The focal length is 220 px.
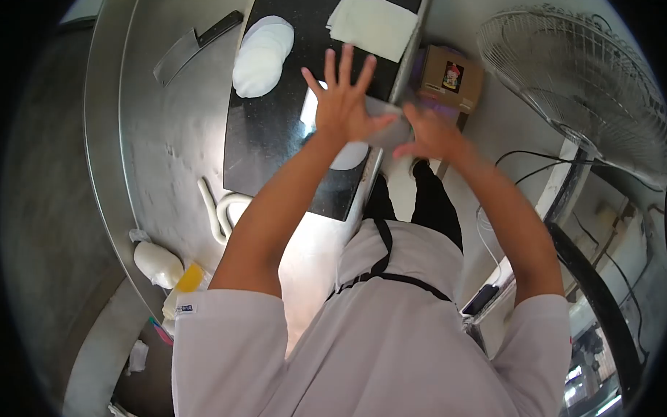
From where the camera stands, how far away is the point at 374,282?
0.366 m

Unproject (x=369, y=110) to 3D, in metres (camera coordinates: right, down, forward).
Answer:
(0.062, -0.176, 0.369)

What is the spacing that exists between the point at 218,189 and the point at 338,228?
12.64 inches

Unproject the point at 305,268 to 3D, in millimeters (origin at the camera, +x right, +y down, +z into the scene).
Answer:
(-79, 171, 615)

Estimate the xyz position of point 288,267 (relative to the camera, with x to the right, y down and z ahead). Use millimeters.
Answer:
(-133, 172, 627)

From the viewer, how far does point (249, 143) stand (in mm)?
439

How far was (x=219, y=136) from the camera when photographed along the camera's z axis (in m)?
0.436

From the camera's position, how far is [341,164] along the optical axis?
44.8 centimetres

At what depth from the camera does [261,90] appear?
0.375m

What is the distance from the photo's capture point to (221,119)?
0.415 m

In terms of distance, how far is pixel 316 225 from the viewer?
55.5 cm

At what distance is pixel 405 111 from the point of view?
355 millimetres

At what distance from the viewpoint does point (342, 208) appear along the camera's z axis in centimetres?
49.2
